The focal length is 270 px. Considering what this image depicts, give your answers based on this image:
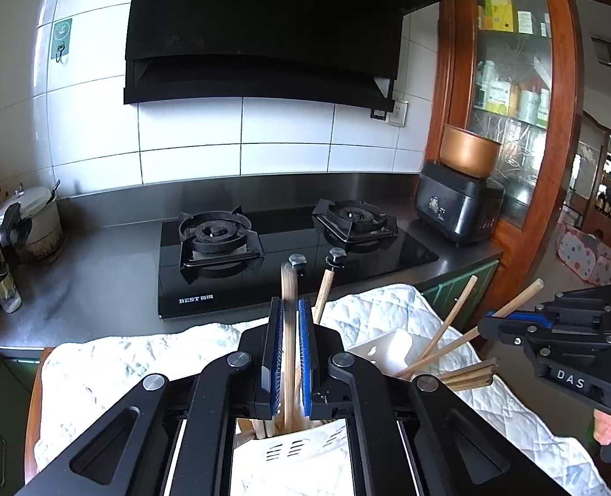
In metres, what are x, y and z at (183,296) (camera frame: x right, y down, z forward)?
(-0.253, 0.102, 0.521)

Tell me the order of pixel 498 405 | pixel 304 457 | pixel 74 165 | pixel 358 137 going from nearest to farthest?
pixel 304 457 < pixel 498 405 < pixel 74 165 < pixel 358 137

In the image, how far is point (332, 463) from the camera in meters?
0.261

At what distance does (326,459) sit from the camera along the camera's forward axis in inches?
10.41

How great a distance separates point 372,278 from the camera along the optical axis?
659 mm

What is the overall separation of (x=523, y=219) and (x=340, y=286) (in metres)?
0.820

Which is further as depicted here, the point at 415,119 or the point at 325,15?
the point at 415,119

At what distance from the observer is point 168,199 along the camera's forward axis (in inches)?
31.26

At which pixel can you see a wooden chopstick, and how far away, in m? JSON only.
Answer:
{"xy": [289, 278], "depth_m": 0.149}

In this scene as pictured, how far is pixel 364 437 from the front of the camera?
52 millimetres

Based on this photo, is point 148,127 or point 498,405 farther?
point 148,127

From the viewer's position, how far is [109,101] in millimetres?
573

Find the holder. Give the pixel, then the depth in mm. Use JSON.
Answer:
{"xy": [302, 446], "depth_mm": 215}

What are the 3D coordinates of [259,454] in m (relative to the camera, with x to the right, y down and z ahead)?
(-0.040, 0.195, 0.200)

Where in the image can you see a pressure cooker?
(30,225)

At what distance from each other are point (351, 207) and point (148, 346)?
0.735m

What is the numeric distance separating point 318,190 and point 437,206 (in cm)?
44.3

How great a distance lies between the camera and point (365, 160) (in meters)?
1.064

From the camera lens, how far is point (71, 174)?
0.616 m

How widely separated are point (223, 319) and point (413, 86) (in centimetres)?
114.2

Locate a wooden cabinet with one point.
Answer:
(510, 83)
